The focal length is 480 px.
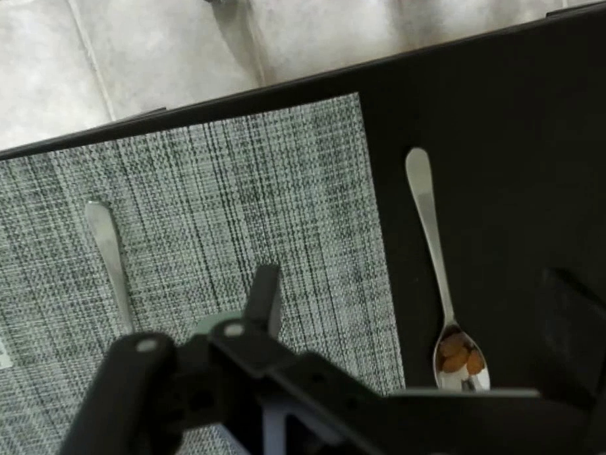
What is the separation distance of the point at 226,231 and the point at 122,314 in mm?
83

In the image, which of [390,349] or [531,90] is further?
[390,349]

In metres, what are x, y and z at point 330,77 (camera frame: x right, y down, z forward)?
(0.015, -0.080, 0.257)

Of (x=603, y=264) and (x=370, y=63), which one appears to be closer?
(x=370, y=63)

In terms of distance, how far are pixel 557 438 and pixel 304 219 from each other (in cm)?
20.5

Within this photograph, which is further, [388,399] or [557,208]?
[557,208]

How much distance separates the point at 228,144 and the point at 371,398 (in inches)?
7.87

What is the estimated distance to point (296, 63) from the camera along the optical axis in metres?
0.96

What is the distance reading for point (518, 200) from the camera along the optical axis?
0.917 ft

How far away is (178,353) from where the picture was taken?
0.365 feet

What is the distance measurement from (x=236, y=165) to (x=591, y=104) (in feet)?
0.65

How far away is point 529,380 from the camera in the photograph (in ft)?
1.05

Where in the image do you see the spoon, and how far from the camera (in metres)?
[437,263], 0.290 metres

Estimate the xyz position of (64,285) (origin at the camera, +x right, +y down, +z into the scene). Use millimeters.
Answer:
(-140, 34, 288)

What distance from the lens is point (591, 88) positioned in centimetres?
26.1

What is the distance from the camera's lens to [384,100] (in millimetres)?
260

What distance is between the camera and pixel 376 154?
0.882 feet

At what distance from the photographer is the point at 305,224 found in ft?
0.92
